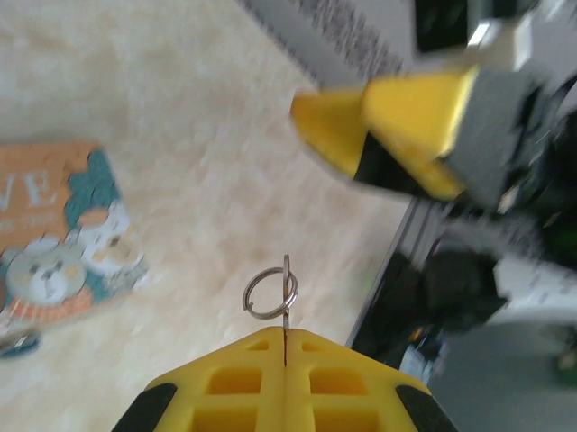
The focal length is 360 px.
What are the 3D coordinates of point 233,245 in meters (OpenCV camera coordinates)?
(-0.055, 0.030, 0.404)

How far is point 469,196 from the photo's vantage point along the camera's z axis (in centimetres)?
15.1

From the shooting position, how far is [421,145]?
0.445ft

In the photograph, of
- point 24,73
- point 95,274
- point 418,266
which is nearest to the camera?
point 95,274

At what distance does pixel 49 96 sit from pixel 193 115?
15.4 centimetres

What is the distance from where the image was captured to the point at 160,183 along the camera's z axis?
1.263ft

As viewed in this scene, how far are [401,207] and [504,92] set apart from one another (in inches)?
19.36

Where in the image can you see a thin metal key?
[286,301]

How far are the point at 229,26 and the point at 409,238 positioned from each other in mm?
450

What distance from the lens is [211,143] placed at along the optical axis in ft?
1.462

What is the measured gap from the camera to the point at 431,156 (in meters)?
0.137

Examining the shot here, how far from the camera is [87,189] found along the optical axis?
0.268 metres

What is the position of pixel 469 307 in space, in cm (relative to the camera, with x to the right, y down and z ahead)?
(19.7, 9.3, 37.1)

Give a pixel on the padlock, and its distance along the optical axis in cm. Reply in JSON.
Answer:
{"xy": [16, 345], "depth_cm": 23.7}

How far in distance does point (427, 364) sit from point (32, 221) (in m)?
0.489

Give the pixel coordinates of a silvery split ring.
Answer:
[270, 294]

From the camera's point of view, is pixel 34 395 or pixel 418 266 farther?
pixel 418 266

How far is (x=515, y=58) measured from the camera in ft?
0.600

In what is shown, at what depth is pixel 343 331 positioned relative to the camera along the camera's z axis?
438 millimetres

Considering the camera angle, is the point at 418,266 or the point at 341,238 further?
the point at 418,266
